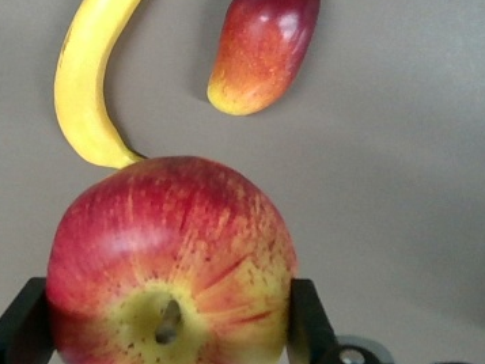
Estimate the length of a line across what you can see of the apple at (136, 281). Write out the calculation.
Actual size ≈ 6.4 cm
Endpoints: (47, 268), (287, 303)
Size in the image = √((287 - 47)² + (303 - 268)²) = 243 px
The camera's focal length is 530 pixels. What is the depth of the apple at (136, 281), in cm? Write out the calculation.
Distance = focal length · actual size / size in the image = 530 · 6.4 / 243 = 14.0 cm
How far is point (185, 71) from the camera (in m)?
0.45
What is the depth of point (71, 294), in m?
0.14
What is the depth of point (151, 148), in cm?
46.2
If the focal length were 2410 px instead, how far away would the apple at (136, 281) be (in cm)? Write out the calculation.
Distance = focal length · actual size / size in the image = 2410 · 6.4 / 243 = 63.5 cm
